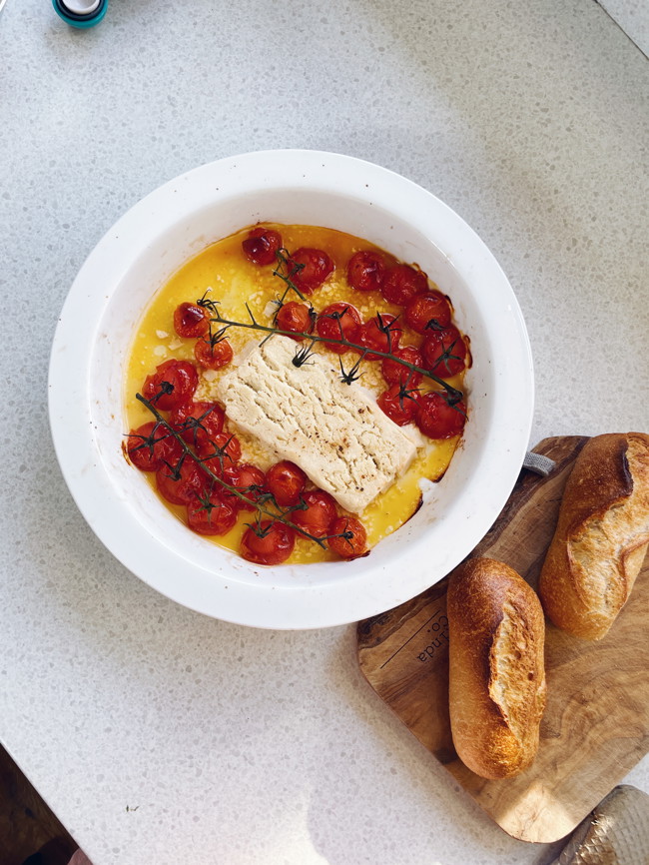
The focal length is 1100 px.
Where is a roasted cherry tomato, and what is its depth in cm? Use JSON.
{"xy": [171, 385], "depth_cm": 64.2}
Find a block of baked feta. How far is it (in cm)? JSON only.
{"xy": [316, 422], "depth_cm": 66.2}
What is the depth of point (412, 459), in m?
0.675
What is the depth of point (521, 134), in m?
0.719
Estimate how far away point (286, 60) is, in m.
0.705
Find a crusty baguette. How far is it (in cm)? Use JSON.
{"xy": [494, 668], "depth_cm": 64.2}
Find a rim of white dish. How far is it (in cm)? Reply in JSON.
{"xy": [221, 577], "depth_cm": 62.0}
